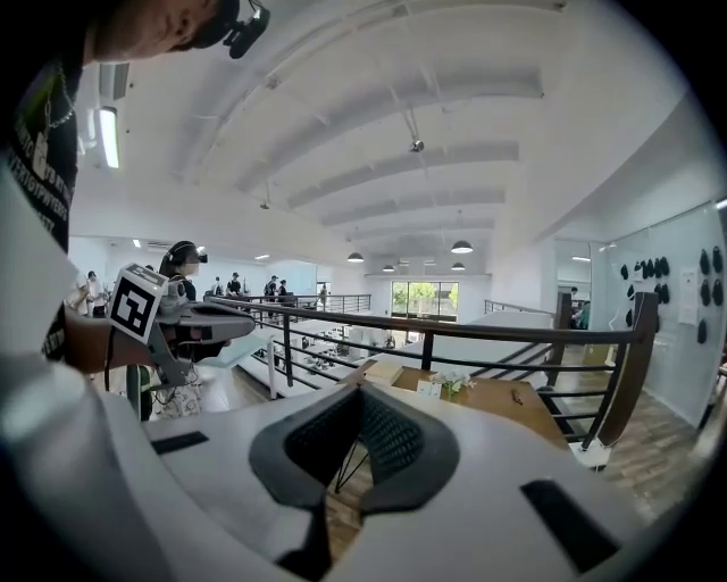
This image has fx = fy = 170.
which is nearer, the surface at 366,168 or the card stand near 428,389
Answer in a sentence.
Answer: Measured from the camera, the closer of the surface at 366,168 and the card stand near 428,389 is the card stand near 428,389.
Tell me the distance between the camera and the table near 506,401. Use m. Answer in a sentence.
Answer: From the lens, the table near 506,401 is about 0.56 m away.
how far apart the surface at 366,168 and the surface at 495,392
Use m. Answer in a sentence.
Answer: The surface at 366,168 and the surface at 495,392 sit about 4.03 m from each other.
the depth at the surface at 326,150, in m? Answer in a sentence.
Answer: The distance from the camera to the surface at 326,150 comes out to 2.52 m.
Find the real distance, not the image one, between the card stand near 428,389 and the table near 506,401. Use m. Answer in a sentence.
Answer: The real-world distance between the card stand near 428,389 and the table near 506,401 is approximately 0.40 m.
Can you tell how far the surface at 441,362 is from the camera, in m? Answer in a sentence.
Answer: The estimated depth of the surface at 441,362 from the camera is 0.98 m.
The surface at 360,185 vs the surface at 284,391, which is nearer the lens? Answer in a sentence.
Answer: Between the surface at 360,185 and the surface at 284,391, the one more in the foreground is the surface at 284,391.
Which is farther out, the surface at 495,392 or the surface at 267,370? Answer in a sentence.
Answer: Out of the surface at 495,392 and the surface at 267,370, the one further from the camera is the surface at 267,370.
